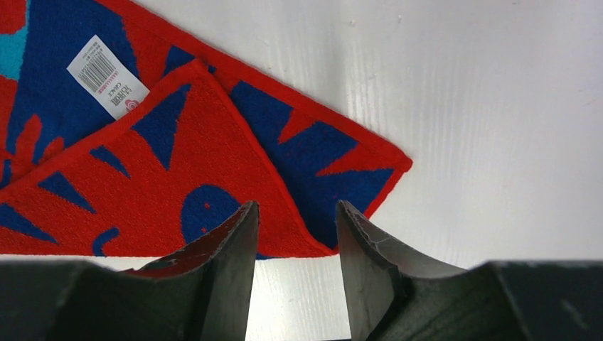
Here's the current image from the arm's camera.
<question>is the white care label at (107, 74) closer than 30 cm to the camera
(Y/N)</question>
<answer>Y</answer>
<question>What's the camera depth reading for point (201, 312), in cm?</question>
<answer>6.3</answer>
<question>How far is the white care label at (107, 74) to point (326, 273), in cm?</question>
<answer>20.3</answer>
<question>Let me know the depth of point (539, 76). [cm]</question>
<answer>17.8</answer>
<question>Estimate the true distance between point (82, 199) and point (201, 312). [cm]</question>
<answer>20.2</answer>
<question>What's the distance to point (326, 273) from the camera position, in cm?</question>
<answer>24.1</answer>
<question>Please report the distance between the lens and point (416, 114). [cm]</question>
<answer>18.8</answer>
